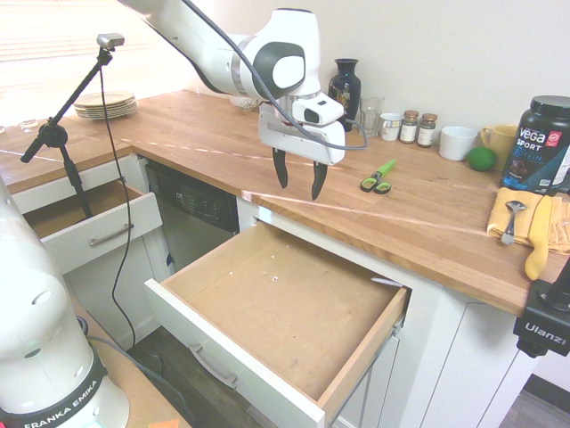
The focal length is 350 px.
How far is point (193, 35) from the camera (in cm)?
53.1
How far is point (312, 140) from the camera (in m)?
0.648
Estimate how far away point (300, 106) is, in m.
0.607
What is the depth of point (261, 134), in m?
0.734
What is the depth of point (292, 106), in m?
0.614
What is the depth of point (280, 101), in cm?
62.2
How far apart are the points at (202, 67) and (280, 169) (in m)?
0.266
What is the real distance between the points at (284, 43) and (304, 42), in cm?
5.3
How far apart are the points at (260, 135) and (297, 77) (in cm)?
20.8
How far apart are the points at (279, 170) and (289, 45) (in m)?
0.284
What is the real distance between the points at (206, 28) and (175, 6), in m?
0.068
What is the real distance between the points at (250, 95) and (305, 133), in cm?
14.1
